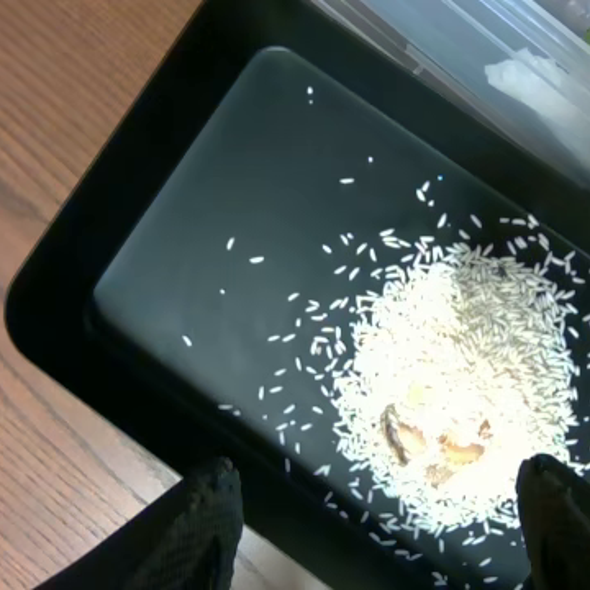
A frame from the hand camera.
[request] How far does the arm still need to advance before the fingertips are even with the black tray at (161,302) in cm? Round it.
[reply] 16 cm
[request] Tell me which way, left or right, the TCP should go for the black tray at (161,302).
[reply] left
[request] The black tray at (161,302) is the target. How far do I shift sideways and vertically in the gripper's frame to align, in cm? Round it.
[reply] left 10 cm; down 4 cm
